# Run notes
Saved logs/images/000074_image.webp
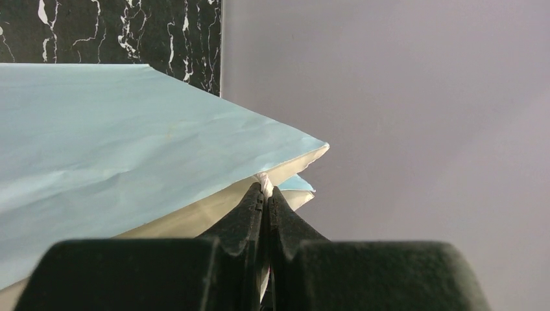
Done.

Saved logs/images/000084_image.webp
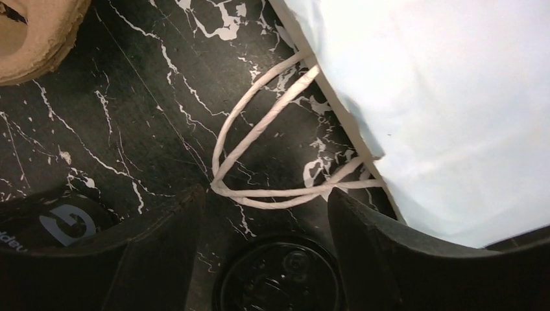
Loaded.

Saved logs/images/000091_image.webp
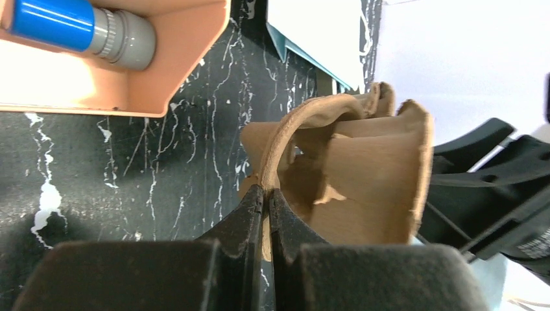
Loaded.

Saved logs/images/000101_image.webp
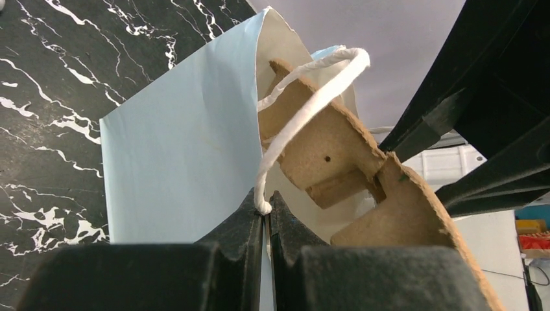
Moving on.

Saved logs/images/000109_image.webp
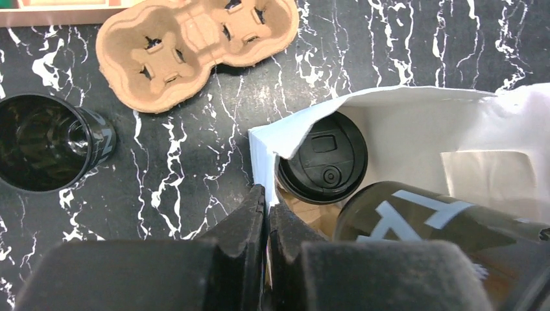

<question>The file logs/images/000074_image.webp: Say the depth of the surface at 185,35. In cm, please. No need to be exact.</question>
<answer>52</answer>
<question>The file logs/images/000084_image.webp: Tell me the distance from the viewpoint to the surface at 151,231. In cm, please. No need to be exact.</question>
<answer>8</answer>
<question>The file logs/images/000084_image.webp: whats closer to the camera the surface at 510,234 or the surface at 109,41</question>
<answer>surface at 510,234</answer>
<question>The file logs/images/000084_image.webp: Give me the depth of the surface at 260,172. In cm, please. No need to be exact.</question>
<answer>19</answer>
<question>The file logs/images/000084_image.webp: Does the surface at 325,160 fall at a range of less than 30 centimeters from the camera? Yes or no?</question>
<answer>yes</answer>
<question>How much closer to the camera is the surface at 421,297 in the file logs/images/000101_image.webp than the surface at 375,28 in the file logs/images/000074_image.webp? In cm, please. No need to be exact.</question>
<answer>50</answer>
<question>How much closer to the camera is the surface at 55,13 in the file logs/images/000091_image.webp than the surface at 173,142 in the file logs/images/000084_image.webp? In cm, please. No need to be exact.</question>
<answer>5</answer>
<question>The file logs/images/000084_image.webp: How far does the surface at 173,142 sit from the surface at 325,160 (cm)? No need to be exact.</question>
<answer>10</answer>
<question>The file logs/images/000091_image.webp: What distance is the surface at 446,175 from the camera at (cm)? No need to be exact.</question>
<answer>20</answer>
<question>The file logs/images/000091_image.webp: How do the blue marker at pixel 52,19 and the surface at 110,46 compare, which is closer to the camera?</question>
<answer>blue marker at pixel 52,19</answer>
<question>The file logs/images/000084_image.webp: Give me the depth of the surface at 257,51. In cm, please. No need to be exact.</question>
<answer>17</answer>
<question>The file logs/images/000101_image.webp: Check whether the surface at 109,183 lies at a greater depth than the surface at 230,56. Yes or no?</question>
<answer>yes</answer>
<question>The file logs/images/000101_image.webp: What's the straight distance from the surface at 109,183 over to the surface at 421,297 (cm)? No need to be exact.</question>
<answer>35</answer>
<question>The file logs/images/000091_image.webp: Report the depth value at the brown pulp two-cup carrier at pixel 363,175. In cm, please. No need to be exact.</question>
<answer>14</answer>
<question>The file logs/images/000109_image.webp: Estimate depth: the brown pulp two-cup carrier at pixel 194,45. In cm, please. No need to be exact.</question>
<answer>30</answer>
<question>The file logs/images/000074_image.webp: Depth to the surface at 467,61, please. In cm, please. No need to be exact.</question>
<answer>47</answer>
